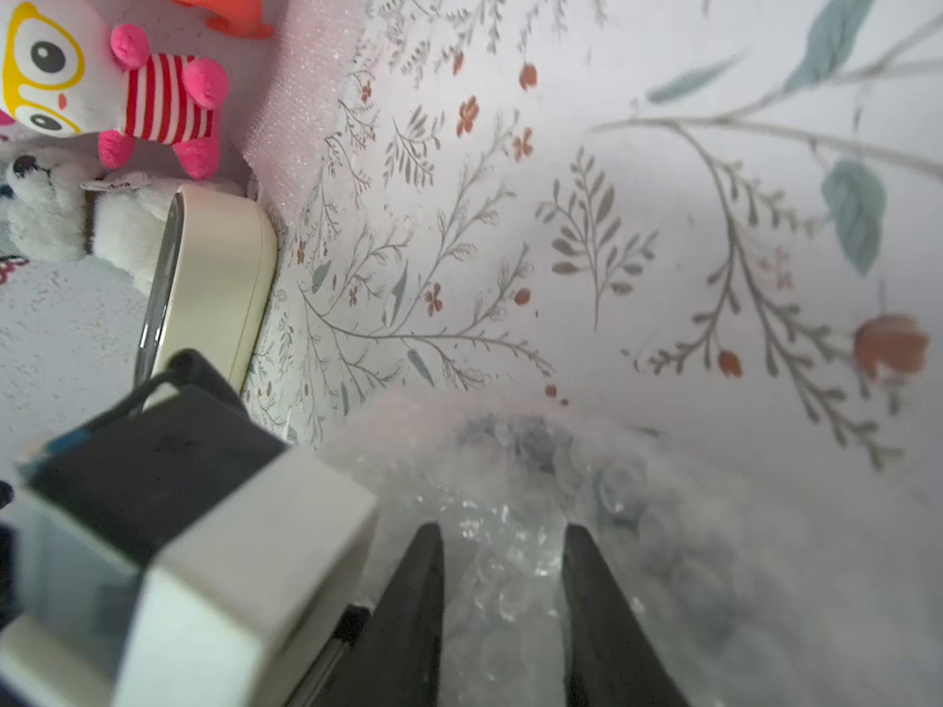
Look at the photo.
Operator check: the bubble wrap at (775, 580) left or right of TCP? Use a full sentence.
Answer:
Measured against the claw, the bubble wrap at (775, 580) lies right.
